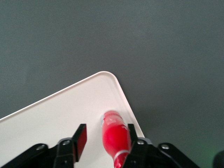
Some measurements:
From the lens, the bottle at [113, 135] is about 0.184 m away.
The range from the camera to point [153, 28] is 0.347 m.
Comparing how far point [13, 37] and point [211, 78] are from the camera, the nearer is point [13, 37].
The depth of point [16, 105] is 0.306 m.
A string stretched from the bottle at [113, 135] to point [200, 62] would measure 0.330 m.
